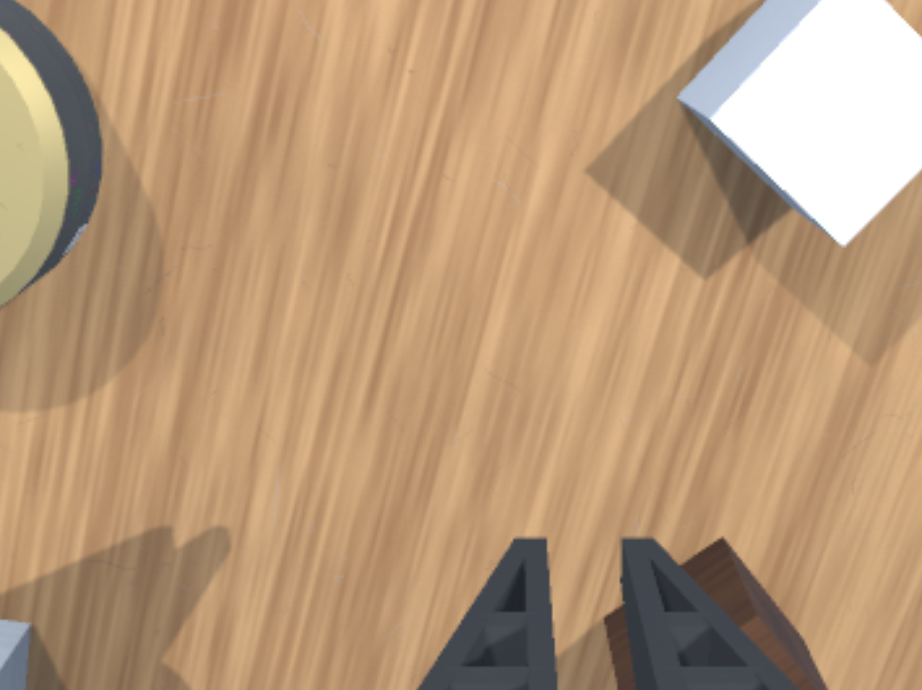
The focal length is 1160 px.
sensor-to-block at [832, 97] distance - 258 millimetres
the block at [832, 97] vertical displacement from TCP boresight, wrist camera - Up 50 millimetres
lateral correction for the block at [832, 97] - Right
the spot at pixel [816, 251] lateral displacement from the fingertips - Right 73 millimetres
